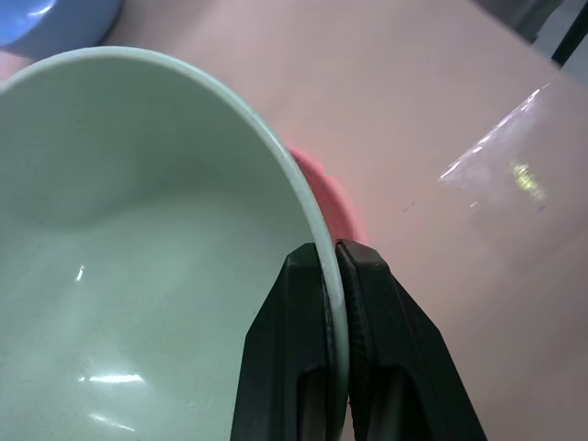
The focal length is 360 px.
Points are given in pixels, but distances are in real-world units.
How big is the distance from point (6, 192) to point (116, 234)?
36 mm

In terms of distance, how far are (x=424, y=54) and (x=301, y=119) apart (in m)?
0.077

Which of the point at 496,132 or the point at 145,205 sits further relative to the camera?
the point at 496,132

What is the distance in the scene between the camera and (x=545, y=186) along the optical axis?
169 millimetres

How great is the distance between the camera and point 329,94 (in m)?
0.217

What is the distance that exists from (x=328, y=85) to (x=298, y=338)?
0.618 feet

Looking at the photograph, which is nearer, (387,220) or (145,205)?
(145,205)

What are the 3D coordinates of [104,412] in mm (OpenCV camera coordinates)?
(-68, 68, 129)

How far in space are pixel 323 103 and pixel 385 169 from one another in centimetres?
5.7

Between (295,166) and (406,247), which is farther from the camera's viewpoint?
(406,247)

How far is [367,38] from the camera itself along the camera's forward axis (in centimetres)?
21.2

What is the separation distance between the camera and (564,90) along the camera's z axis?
0.169 metres

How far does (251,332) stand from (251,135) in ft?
0.130

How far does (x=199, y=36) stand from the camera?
26.5cm

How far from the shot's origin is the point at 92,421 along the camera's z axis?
128mm

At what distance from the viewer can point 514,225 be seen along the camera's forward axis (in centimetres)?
17.1

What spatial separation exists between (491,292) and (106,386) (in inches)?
6.67

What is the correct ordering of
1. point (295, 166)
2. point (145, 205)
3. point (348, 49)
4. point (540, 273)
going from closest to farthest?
point (295, 166), point (145, 205), point (540, 273), point (348, 49)

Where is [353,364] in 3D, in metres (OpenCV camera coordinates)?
(0.011, 0.026, 0.066)

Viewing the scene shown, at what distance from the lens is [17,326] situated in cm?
13.0

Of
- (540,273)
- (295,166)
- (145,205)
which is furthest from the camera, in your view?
(540,273)

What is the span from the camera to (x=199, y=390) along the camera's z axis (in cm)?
12.0

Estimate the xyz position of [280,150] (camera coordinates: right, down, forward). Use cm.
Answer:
(-0.3, -1.4, 7.1)
